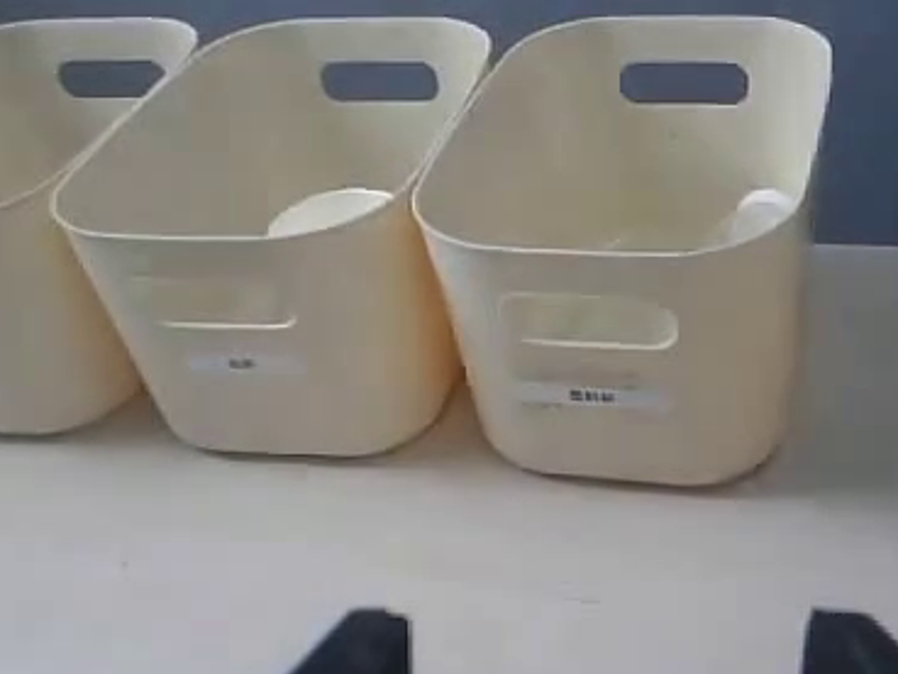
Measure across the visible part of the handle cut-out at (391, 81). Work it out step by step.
True size ≈ 7.5 cm
Edge pixels: (323, 81), (438, 81)
Apparent size = 438 − 323 = 115 px
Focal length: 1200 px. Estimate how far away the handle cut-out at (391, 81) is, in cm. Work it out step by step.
Depth = focal length × true size / apparent size = 1200 × 7.5 / 115 = 78.3 cm
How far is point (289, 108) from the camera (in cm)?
74.8
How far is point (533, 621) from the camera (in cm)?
52.2
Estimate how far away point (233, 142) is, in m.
0.72
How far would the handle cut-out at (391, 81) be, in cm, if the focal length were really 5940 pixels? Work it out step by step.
Depth = focal length × true size / apparent size = 5940 × 7.5 / 115 = 387.4 cm
